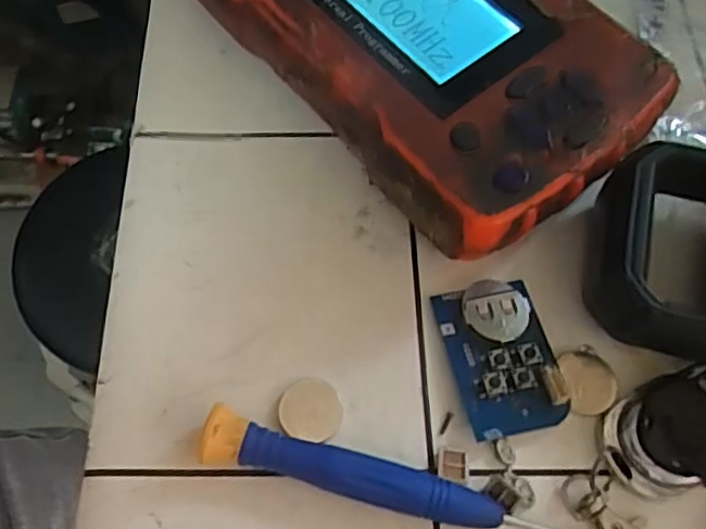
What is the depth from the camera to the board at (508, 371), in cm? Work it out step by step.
Edges: (465, 290), (511, 436)
Physical size across the line of sight ≈ 4.9 cm
Size in the image = √((511 − 465)² + (436 − 290)²) = 153 px
Focal length ≈ 670 px
Distance from the camera = focal length × physical size ÷ size in the image = 670 × 4.9 ÷ 153 = 21.5 cm
